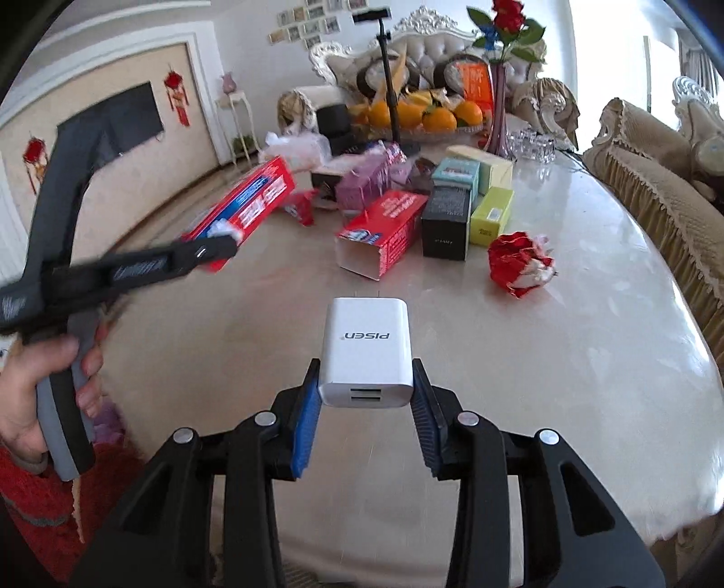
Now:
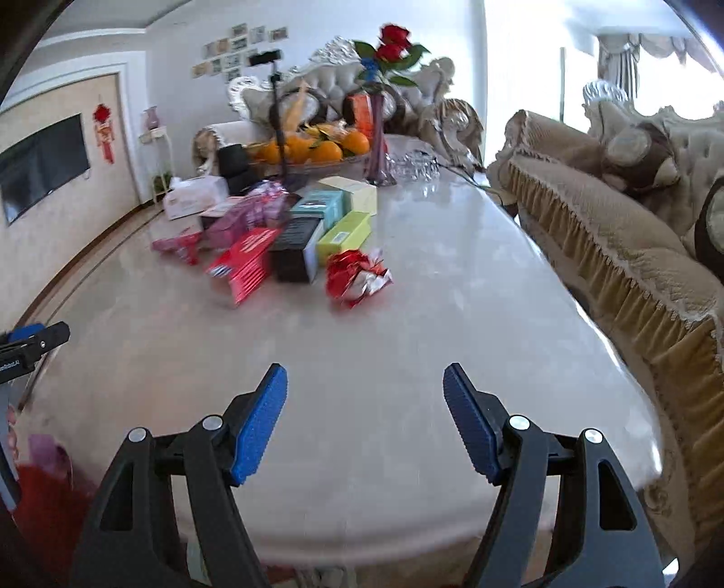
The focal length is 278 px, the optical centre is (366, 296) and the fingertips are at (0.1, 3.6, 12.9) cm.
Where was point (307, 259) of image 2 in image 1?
[466, 234]
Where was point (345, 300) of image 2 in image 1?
[514, 288]
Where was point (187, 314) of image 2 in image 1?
[308, 282]
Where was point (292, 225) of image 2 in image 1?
[439, 193]
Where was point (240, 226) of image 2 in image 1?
[373, 187]
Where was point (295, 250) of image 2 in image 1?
[456, 222]
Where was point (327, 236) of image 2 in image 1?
[480, 211]
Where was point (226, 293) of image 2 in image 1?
[367, 262]
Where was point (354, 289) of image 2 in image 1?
[525, 277]
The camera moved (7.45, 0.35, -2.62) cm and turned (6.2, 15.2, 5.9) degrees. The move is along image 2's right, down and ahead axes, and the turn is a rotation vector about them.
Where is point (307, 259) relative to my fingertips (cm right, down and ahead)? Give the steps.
In image 1: (466, 234)
Lens distortion: too large to triangulate
Depth by eye ≈ 25.9 cm
Right of the camera = (x − centre x) × depth ÷ focal length = (307 − 366) × 25.9 ÷ 278 = -5.5 cm
Down from the camera = (y − centre y) × depth ÷ focal length = (259 − 296) × 25.9 ÷ 278 = -3.4 cm
From the fingertips = (right, down, depth) − fingertips = (-5.5, -3.4, 25.9) − (0.1, 3.6, 12.9) = (-5.6, -7.0, 13.0) cm
Between the fingers? no
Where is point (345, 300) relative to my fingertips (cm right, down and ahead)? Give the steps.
In image 1: (514, 288)
Lens distortion: too large to triangulate
Depth by eye ≈ 23.7 cm
Right of the camera = (x − centre x) × depth ÷ focal length = (345 − 366) × 23.7 ÷ 278 = -1.8 cm
Down from the camera = (y − centre y) × depth ÷ focal length = (300 − 296) × 23.7 ÷ 278 = 0.3 cm
From the fingertips = (right, down, depth) − fingertips = (-1.8, 0.3, 23.7) − (0.1, 3.6, 12.9) = (-1.9, -3.3, 10.8) cm
Between the fingers? no
